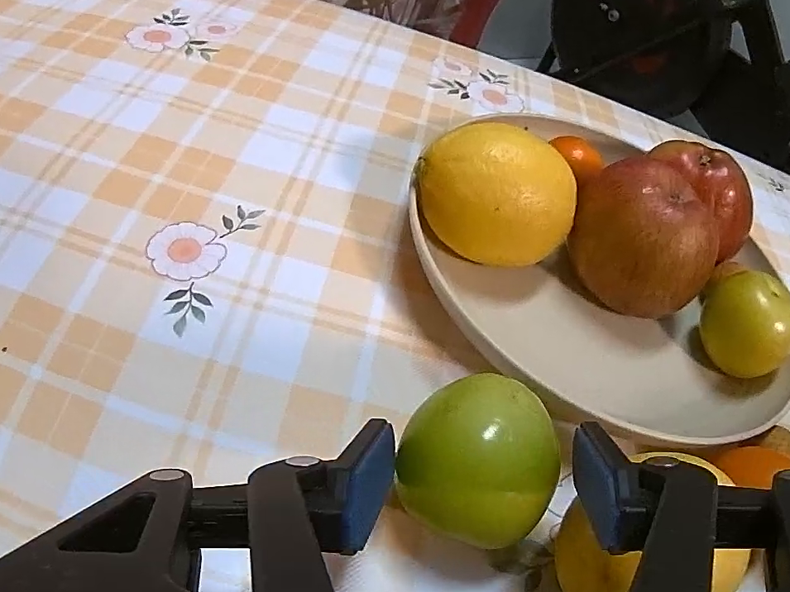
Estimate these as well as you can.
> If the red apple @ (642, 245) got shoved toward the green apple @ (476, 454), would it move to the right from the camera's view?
no
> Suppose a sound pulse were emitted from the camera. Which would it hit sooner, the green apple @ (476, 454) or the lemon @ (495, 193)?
the green apple
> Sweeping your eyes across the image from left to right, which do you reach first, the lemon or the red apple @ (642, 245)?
the lemon
